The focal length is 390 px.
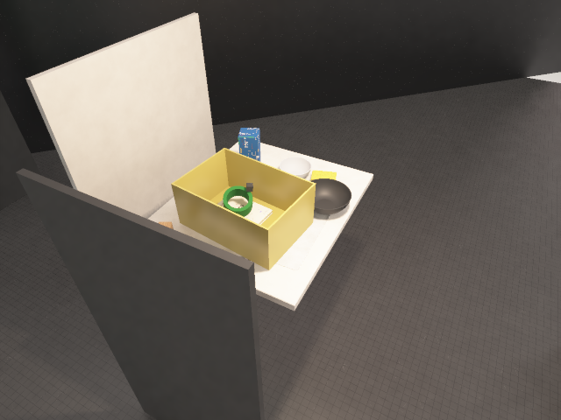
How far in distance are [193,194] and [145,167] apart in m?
0.445

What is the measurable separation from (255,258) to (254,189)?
322 millimetres

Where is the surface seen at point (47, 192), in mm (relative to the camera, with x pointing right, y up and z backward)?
(-534, 41, -905)

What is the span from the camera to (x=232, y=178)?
1476 millimetres

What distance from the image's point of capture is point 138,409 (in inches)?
70.80

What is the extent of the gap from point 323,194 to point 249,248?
0.410 metres

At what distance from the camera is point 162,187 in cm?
168.0

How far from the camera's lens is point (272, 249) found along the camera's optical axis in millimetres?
1162

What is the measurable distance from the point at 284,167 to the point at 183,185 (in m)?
0.449

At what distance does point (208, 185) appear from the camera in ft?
4.620

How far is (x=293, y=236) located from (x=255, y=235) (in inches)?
6.48

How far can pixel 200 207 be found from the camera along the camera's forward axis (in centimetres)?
123.1

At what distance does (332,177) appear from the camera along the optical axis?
4.964ft

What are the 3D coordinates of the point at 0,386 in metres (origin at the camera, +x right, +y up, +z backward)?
(-1.337, -0.843, -1.882)

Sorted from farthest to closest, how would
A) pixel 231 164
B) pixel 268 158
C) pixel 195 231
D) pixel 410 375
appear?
pixel 410 375 → pixel 268 158 → pixel 231 164 → pixel 195 231

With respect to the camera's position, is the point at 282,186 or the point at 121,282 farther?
the point at 282,186

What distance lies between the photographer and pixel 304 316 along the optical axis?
2.175 meters

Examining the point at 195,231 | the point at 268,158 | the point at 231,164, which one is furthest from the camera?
the point at 268,158

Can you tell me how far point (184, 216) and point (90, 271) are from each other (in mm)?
347

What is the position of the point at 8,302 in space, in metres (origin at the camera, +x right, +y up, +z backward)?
(-1.553, -0.528, -2.249)

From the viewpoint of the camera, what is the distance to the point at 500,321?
214.7cm

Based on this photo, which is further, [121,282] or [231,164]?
[231,164]
